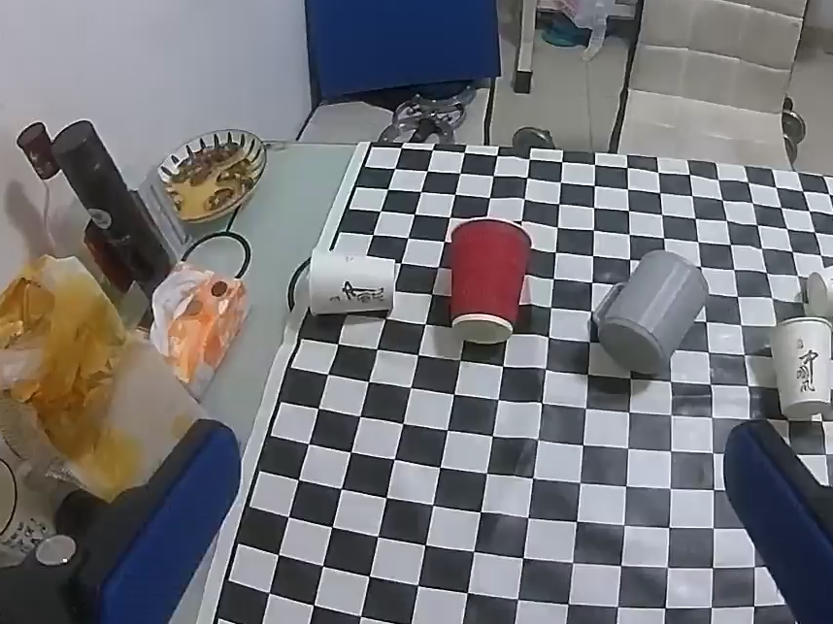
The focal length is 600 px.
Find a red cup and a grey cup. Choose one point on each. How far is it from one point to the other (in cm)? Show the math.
Red cup: pixel (487, 278), depth ≈ 60.2 cm
Grey cup: pixel (648, 310), depth ≈ 56.0 cm
Gap in the image plane ≈ 15.7 cm
Depth gap = 60.2 − 56.0 = 4.2 cm
Straight-line distance = √(gap in the image plane² + depth gap²) = √(15.7² + 4.2²) = 16.3 cm
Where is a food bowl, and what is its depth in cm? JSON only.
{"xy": [214, 174], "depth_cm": 79.3}
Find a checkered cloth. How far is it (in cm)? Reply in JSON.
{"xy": [476, 513], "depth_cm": 51.3}
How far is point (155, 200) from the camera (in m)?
0.644
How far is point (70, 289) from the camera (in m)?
0.351
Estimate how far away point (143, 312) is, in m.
0.632
